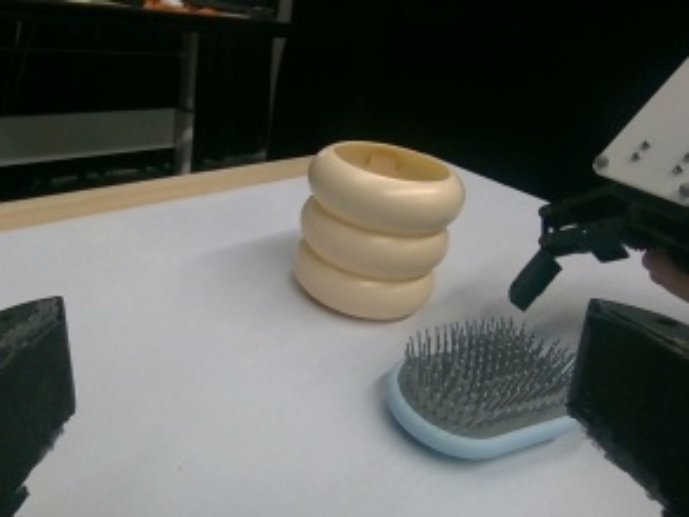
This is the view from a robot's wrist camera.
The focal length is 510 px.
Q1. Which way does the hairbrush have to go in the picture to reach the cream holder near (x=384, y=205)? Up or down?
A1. up

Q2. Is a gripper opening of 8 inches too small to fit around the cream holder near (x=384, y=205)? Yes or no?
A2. no

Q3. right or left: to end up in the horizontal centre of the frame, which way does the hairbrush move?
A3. left

